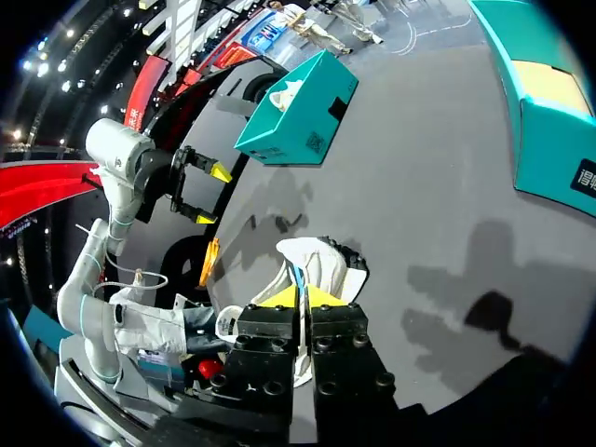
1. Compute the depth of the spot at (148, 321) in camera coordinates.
1004 mm
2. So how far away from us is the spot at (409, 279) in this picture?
217 mm
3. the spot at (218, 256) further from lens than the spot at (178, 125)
no
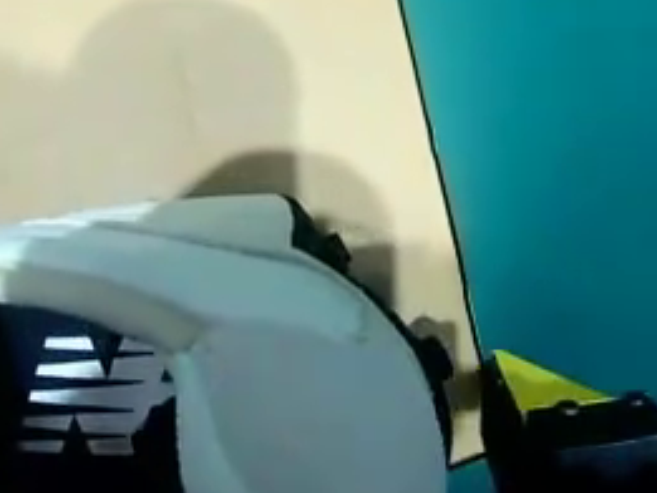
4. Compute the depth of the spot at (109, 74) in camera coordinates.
156 mm
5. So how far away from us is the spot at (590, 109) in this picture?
94 mm
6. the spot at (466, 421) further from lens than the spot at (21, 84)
yes
